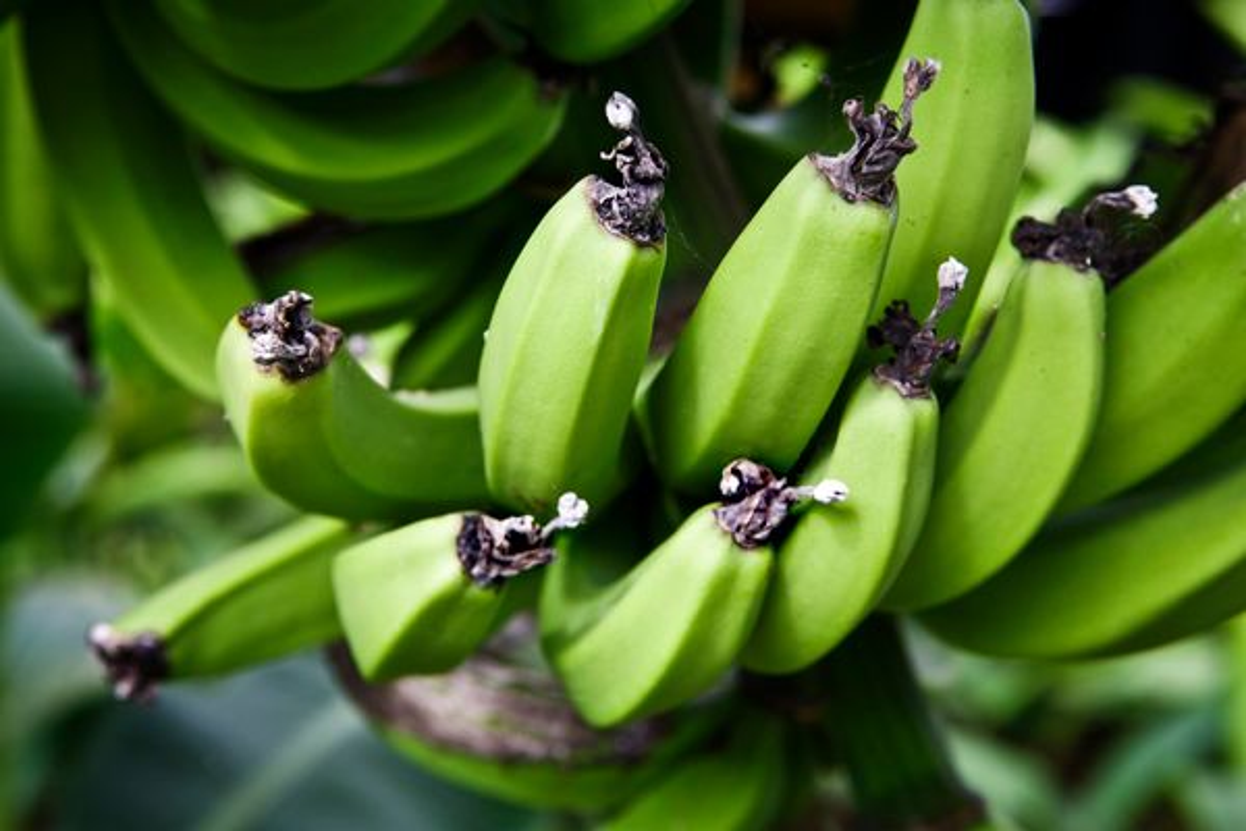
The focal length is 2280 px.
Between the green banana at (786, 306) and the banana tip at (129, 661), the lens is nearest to the green banana.
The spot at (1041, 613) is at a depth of 23.4 inches.
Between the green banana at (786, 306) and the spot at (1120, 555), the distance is 5.2 inches.
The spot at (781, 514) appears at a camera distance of 20.2 inches.
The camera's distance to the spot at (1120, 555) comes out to 22.9 inches.
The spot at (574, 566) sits 23.1 inches from the camera.
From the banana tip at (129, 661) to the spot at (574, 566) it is 4.8 inches.
